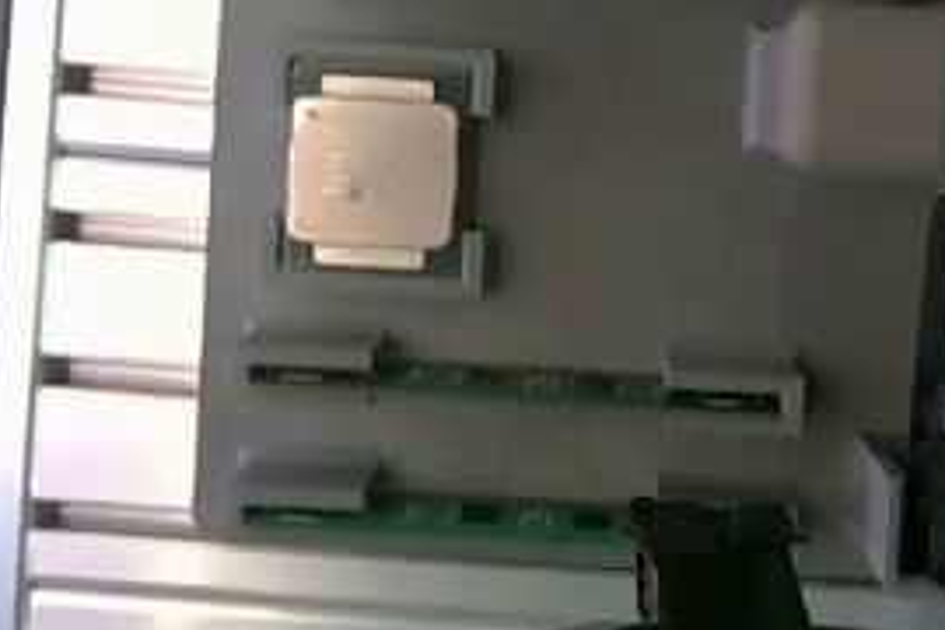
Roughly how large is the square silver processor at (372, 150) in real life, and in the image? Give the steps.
Physical size ≈ 4.9 cm
Edges: (372, 78), (372, 267)
Size in pixels = 267 - 78 = 189 px
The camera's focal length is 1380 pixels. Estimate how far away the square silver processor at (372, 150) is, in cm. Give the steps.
Distance = focal length · physical size / size in pixels = 1380 · 4.9 / 189 = 35.8 cm
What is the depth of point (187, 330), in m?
0.375
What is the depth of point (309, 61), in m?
0.357
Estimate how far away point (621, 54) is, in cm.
37.1
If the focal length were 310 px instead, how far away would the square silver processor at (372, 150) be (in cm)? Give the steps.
Distance = focal length · physical size / size in pixels = 310 · 4.9 / 189 = 8.0 cm
